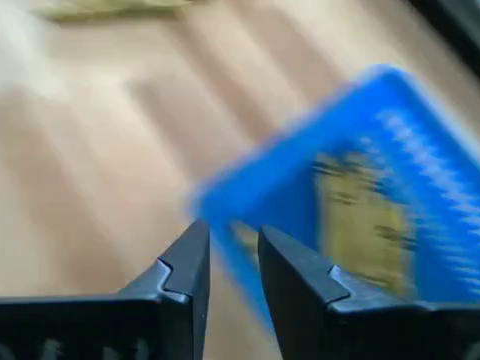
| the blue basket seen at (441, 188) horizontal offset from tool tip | right 11 cm |
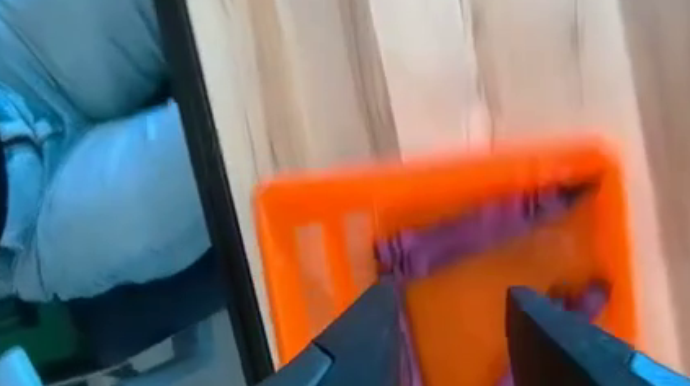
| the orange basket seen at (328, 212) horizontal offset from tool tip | left 4 cm |
